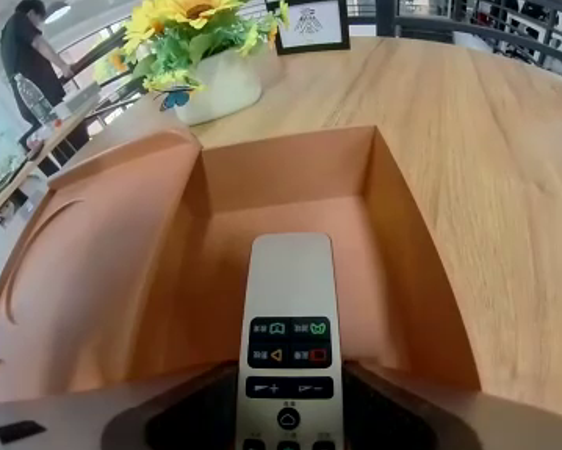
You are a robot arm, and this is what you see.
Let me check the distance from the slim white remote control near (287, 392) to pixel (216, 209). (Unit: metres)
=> The distance is about 0.131 metres.
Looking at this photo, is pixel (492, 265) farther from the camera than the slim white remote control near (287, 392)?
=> Yes.
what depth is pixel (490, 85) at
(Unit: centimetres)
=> It's roughly 24.7 centimetres from the lens.
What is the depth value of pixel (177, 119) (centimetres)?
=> The camera is 34.9 centimetres from pixel (177, 119).
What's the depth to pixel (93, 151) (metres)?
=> Close to 0.395 metres.
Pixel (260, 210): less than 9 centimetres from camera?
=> No.
